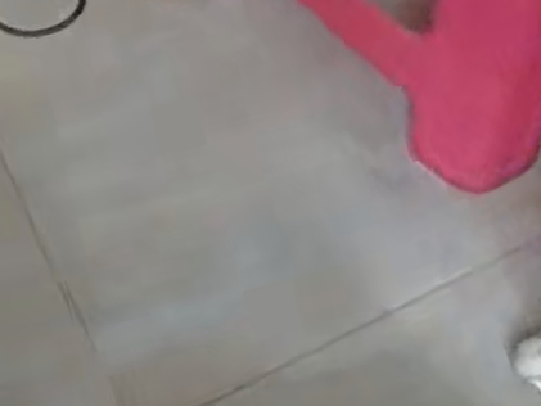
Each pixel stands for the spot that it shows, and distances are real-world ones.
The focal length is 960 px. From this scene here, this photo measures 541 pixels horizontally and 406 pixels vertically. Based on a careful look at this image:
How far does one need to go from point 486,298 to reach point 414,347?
0.064m

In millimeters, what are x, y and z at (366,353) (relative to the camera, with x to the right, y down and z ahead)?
(68, 108, 692)

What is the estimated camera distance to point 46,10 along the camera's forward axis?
873mm

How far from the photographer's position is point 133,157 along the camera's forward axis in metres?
0.793

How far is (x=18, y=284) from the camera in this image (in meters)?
0.718

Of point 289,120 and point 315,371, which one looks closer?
point 315,371

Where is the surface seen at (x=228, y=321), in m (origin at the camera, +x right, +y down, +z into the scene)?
(-0.032, 0.088, 0.710)

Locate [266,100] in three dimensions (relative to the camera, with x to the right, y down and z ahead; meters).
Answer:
(-0.004, -0.088, 0.829)

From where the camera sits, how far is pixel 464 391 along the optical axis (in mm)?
680

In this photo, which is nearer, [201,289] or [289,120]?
[201,289]

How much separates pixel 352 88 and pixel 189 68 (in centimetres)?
14.4

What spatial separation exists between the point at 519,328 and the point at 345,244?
0.468 feet

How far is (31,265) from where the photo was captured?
2.386ft

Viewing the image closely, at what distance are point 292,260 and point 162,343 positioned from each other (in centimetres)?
12.0

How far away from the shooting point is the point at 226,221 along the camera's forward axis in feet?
2.506

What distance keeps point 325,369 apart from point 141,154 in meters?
0.241

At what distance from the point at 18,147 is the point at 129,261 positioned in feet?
0.491

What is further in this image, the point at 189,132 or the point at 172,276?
the point at 189,132

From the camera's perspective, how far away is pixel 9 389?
2.221 ft

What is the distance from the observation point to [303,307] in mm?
714

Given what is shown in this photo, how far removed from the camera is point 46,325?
27.73 inches
